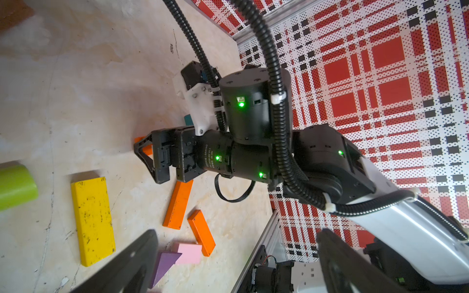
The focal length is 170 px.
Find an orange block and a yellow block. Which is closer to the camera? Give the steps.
Orange block: at (197, 223), depth ≈ 32.6 cm
Yellow block: at (95, 232), depth ≈ 18.9 cm
Compare the depths: 18.9 < 32.6
Closer to the camera: yellow block
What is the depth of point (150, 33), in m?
0.317
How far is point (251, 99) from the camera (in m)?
0.143
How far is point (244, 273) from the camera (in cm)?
44.3
